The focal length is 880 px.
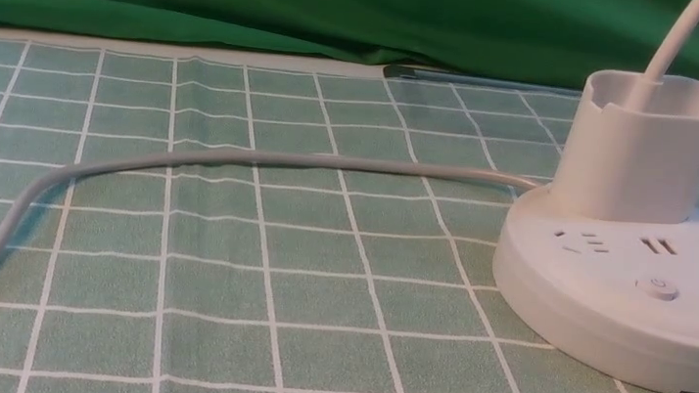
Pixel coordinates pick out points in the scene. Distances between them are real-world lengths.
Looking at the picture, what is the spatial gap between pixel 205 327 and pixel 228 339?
12 millimetres

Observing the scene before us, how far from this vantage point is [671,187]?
439 mm

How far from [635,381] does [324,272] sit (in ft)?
0.47

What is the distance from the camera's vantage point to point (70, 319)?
1.180 ft

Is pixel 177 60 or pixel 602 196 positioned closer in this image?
pixel 602 196

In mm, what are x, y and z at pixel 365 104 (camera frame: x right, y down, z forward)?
(10, -62, 606)

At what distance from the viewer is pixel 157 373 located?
34.0cm

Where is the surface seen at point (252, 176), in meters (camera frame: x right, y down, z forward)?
(-0.054, -0.011, 0.494)

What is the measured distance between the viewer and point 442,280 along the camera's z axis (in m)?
0.43

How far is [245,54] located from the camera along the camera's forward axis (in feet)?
2.14

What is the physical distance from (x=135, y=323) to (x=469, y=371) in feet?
0.47

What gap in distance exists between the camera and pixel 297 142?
0.54 m

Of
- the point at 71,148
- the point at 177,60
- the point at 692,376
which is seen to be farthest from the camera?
the point at 177,60

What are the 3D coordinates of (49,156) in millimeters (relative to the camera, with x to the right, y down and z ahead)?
(-164, -22, 474)

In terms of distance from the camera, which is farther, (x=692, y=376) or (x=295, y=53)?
(x=295, y=53)

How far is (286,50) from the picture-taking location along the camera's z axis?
0.67 m

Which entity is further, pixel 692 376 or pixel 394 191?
pixel 394 191

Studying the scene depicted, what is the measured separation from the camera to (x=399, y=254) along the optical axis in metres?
0.45

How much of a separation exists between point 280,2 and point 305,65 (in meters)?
0.05

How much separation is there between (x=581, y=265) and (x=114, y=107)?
29.7cm

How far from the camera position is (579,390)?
1.239 feet

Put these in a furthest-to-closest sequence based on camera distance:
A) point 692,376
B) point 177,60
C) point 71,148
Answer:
1. point 177,60
2. point 71,148
3. point 692,376

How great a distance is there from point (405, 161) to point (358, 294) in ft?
0.47
